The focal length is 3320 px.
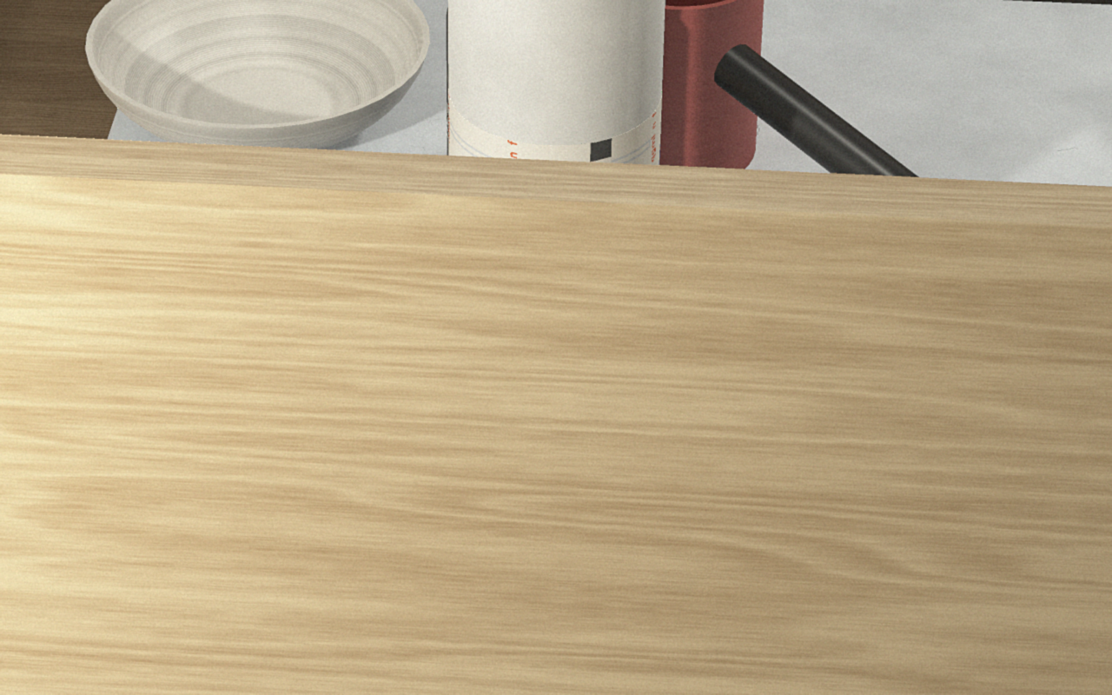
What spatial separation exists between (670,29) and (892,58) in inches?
7.72

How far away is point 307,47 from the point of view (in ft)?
5.528

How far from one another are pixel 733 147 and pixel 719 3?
0.082 meters

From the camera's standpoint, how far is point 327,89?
1660 mm

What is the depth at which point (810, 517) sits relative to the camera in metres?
0.940

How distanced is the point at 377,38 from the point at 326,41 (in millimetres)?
30

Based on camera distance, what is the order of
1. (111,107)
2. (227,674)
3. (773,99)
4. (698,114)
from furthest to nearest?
(111,107) > (698,114) > (773,99) > (227,674)

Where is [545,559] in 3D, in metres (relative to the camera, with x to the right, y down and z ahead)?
(-0.003, 0.061, 0.956)

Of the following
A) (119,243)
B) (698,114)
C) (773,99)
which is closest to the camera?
(119,243)

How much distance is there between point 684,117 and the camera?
1573 millimetres

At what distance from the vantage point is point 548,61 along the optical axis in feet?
4.307

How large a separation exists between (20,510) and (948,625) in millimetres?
270

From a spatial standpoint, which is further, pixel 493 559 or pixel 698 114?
pixel 698 114

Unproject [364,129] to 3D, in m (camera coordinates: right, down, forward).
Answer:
(-0.092, -0.105, 1.598)

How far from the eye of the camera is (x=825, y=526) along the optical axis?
0.942 meters

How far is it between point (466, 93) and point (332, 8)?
359 millimetres

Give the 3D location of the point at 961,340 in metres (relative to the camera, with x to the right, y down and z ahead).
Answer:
(0.110, -0.002, 0.902)

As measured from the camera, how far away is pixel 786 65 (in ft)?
5.558

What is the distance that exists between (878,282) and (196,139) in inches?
28.66

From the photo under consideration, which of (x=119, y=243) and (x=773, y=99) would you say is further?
(x=773, y=99)

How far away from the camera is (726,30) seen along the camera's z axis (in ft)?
5.095

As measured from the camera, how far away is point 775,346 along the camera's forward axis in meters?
0.907

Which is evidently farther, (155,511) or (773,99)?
(773,99)
